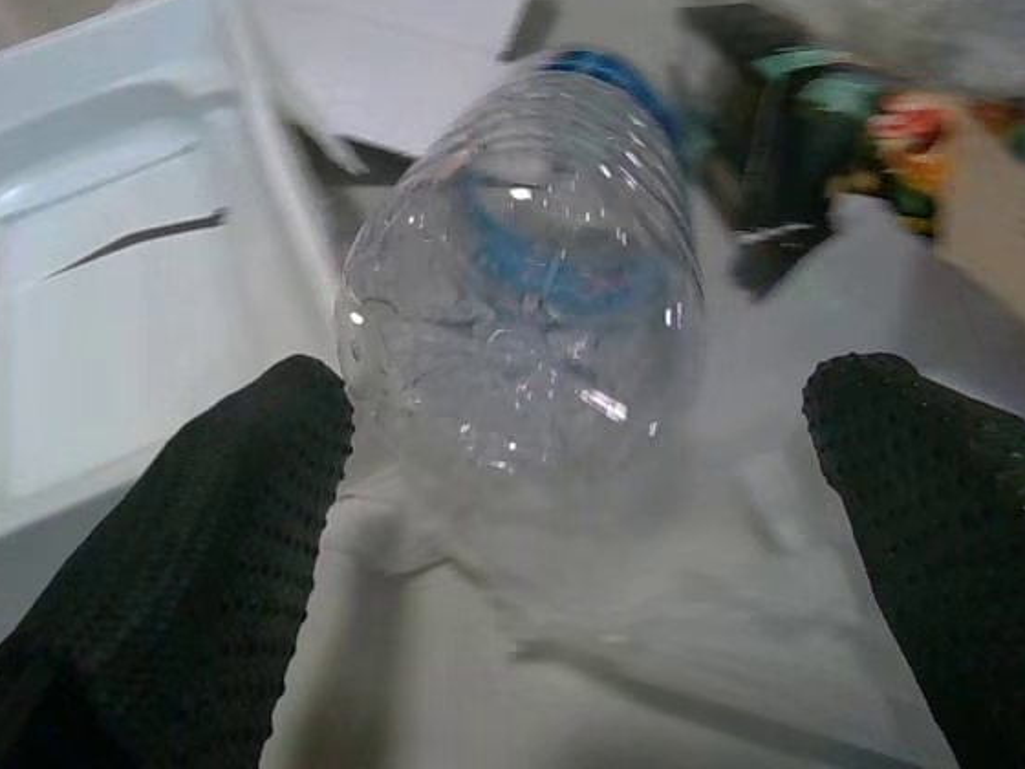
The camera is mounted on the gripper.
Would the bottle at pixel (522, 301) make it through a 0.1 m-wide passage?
Yes

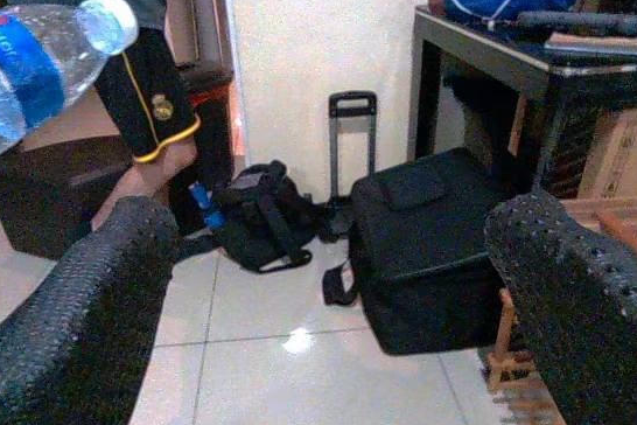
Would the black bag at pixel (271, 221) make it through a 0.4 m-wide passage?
Yes

